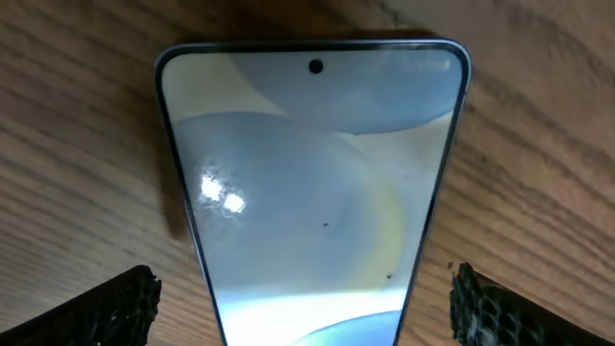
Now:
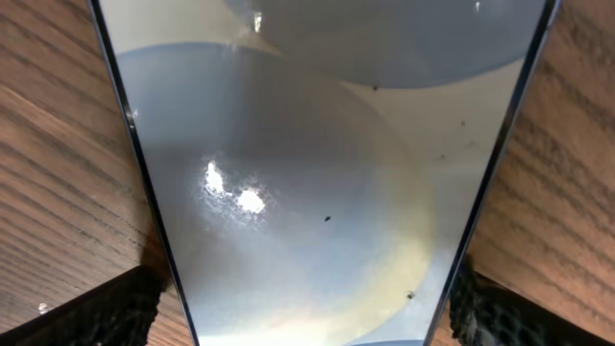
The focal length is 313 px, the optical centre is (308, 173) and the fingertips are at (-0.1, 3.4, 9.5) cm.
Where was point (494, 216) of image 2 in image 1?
[447, 210]
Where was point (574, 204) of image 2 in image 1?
[502, 197]
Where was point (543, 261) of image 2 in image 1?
[486, 240]
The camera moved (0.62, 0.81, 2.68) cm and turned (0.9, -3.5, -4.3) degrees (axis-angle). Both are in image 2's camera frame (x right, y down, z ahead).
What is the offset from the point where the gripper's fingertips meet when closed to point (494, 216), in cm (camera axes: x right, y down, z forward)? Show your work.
Same point in image 1: (447, 210)
Lens distortion: small
Corrected for the turn = (447, 210) rotated by (-0.9, 3.5, 4.3) degrees = (467, 228)
Parallax in x = 467 - 494 = -27 px
Pixels from centre = 467 - 308 = 159 px
Depth = (focal length * move right - pixels from centre * move ahead) / parallax = (313 * 0.62 - 159 * 2.68) / (-27) = (194.06 - 426.12) / (-27) = -232.06 / (-27) = 8.6 cm
Right of the camera = (x - centre x) * depth / focal length = (494 - 308) * 8.6 / 313 = 5.1 cm
Down from the camera = (y - centre y) * depth / focal length = (216 - 173) * 8.6 / 313 = 1.2 cm
From the fingertips = (right, down, depth) - fingertips = (5.1, 1.2, 8.6) - (-0.1, 3.4, 9.5) = (5.2, -2.2, -0.9) cm
If I closed now, would that point be between the fingertips? no
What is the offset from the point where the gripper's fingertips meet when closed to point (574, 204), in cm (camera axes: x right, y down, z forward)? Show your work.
Same point in image 1: (502, 197)
Lens distortion: small
Corrected for the turn = (502, 197) rotated by (-0.9, 3.5, 4.3) degrees = (527, 219)
Parallax in x = 527 - 574 = -47 px
Pixels from centre = 527 - 308 = 219 px
Depth = (focal length * move right - pixels from centre * move ahead) / parallax = (313 * 0.62 - 219 * 2.68) / (-47) = (194.06 - 586.92) / (-47) = -392.86 / (-47) = 8.4 cm
Right of the camera = (x - centre x) * depth / focal length = (574 - 308) * 8.4 / 313 = 7.1 cm
Down from the camera = (y - centre y) * depth / focal length = (204 - 173) * 8.4 / 313 = 0.8 cm
From the fingertips = (right, down, depth) - fingertips = (7.1, 0.8, 8.4) - (-0.1, 3.4, 9.5) = (7.2, -2.6, -1.1) cm
If I closed now, would that point be between the fingertips? no
